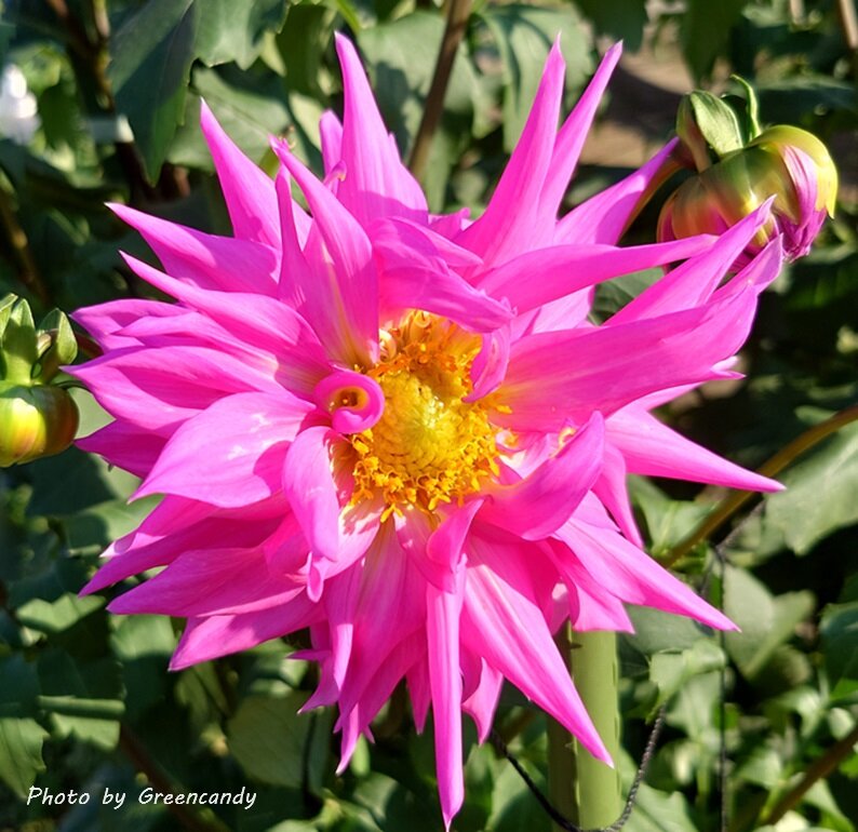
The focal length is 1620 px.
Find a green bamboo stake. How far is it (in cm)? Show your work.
Pixel: (567, 755)
Edges: (582, 827), (593, 632)
Apparent size = sqrt((593 - 582)**2 + (827 - 632)**2) = 195 px
Real size ~ 4.0 cm
Distance from the camera = focal length * real size / apparent size = 1620 * 4.0 / 195 = 33.2 cm
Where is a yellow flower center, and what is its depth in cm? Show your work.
Pixel: (425, 420)
Edges: (418, 507), (433, 317)
Apparent size = sqrt((433 - 418)**2 + (507 - 317)**2) = 191 px
Real size ~ 3.8 cm
Distance from the camera = focal length * real size / apparent size = 1620 * 3.8 / 191 = 32.2 cm
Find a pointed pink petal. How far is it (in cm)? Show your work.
Pixel: (619, 362)
Edges: (500, 399), (751, 319)
Apparent size = sqrt((751 - 500)**2 + (399 - 319)**2) = 263 px
Real size ~ 4.9 cm
Distance from the camera = focal length * real size / apparent size = 1620 * 4.9 / 263 = 30.2 cm
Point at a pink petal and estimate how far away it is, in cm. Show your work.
Pixel: (577, 269)
Edges: (482, 289), (713, 239)
Apparent size = sqrt((713 - 482)**2 + (289 - 239)**2) = 236 px
Real size ~ 4.4 cm
Distance from the camera = focal length * real size / apparent size = 1620 * 4.4 / 236 = 30.2 cm
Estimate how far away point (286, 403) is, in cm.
30.3
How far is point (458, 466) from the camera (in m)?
0.325
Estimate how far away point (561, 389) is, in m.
0.311
